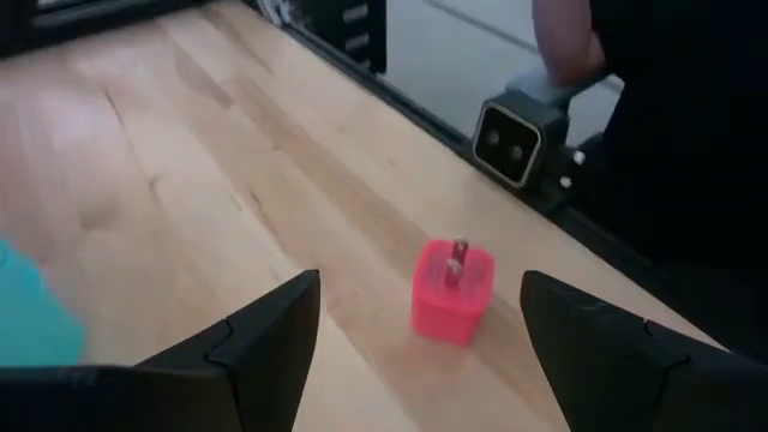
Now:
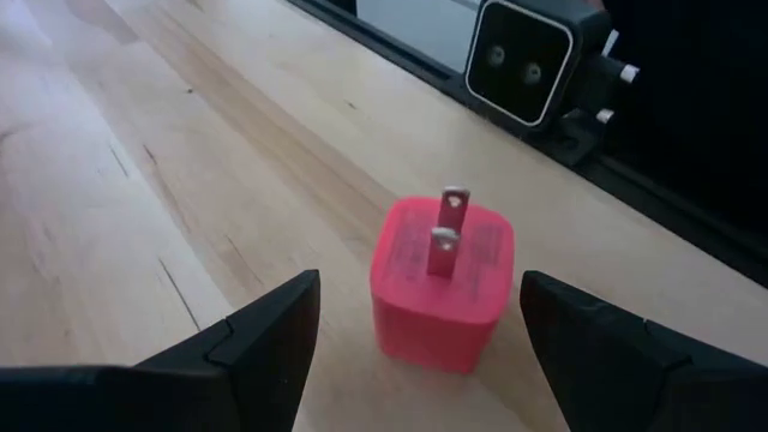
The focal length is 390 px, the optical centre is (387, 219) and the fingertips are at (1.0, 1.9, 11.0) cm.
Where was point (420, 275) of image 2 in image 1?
[440, 285]
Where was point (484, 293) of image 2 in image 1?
[476, 297]
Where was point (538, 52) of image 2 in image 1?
[519, 140]
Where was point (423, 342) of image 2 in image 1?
[440, 325]
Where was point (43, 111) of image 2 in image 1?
[176, 160]
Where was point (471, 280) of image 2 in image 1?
[468, 289]
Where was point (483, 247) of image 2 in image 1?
[476, 271]
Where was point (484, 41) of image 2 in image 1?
[485, 128]
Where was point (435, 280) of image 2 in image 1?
[448, 288]
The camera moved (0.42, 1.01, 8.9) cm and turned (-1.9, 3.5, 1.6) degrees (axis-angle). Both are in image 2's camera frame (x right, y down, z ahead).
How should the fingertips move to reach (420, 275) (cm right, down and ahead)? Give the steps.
Match in image 1: (440, 285)
Lens distortion: small
With the camera's turn undone = (440, 285) rotated by (1.9, -3.5, -1.6) degrees = (417, 270)
Disparity in y = 270 - 275 = -5 px, too small to triangulate
Depth by eye ≈ 10.3 cm
Right of the camera = (x - centre x) * depth / focal length = (420 - 387) * 10.3 / 390 = 0.9 cm
Down from the camera = (y - centre y) * depth / focal length = (275 - 219) * 10.3 / 390 = 1.5 cm
Offset = (right, down, depth) - fingertips = (0.9, 1.5, 10.3) - (1.0, 1.9, 11.0) = (-0.1, -0.4, -0.7) cm
Between the fingers? yes
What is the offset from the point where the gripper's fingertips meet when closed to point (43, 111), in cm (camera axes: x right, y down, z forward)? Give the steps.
Match in image 1: (176, 160)
Lens distortion: small
With the camera's turn undone = (176, 160) rotated by (1.9, -3.5, -1.6) degrees = (141, 151)
Disparity in x = 141 - 43 = 98 px
Pixels from centre = 141 - 387 = -246 px
Depth = (focal length * move right - pixels from centre * move ahead) / disparity = (390 * 0.42 - (-246) * 8.9) / 98 = (163.8 - (-2189.4)) / 98 = 2353.2 / 98 = 24.0 cm
Right of the camera ≈ -21.5 cm
Down from the camera ≈ -6.8 cm
Offset = (right, down, depth) - fingertips = (-21.5, -6.8, 24.0) - (1.0, 1.9, 11.0) = (-22.5, -8.7, 13.0) cm
Between the fingers? no
